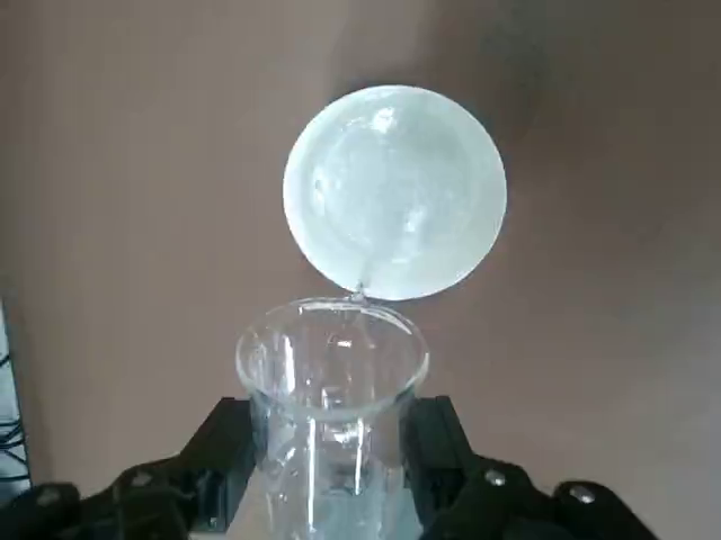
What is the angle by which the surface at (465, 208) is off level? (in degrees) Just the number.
37

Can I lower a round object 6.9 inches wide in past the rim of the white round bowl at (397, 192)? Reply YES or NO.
NO.

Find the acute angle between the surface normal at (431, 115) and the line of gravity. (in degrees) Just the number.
45

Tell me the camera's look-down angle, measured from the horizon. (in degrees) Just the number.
63

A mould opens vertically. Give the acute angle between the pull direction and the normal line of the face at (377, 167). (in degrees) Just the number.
8

